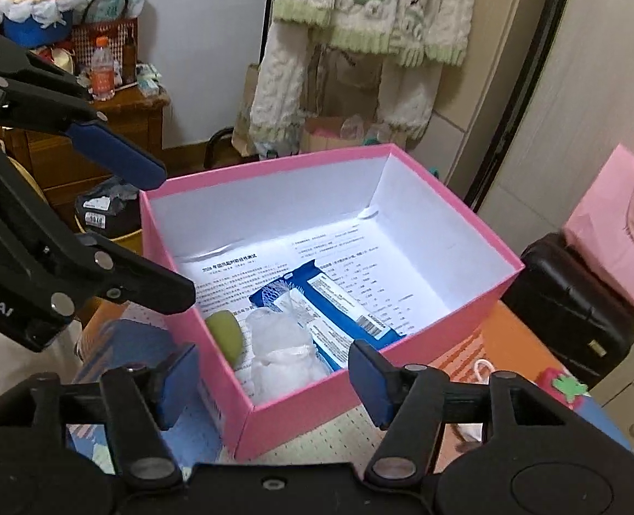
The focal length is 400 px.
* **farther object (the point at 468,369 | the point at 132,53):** The point at 132,53.
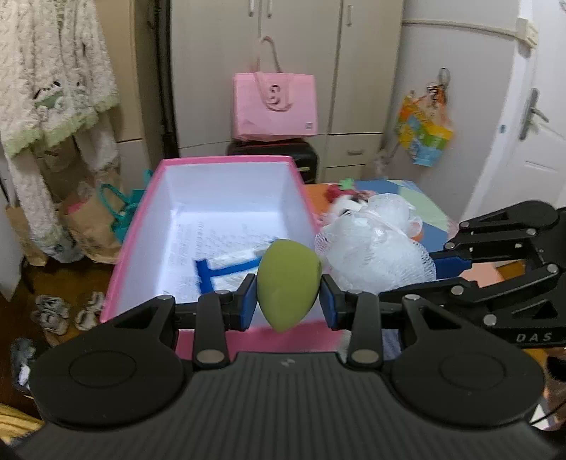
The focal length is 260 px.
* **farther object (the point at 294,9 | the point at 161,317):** The point at 294,9.
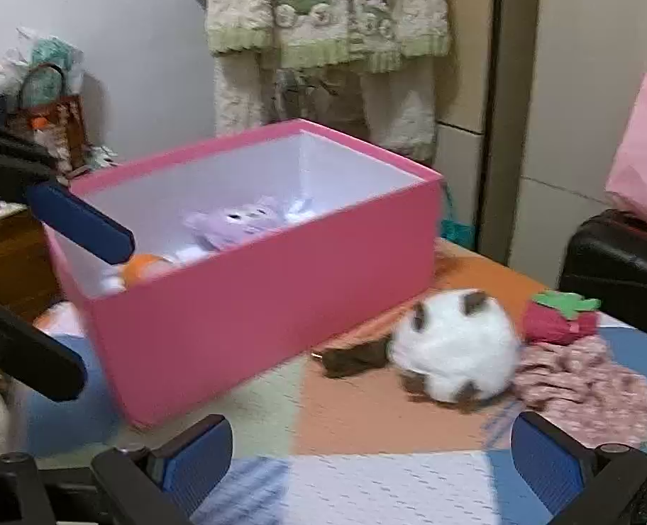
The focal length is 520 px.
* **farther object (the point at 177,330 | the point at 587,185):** The point at 587,185.
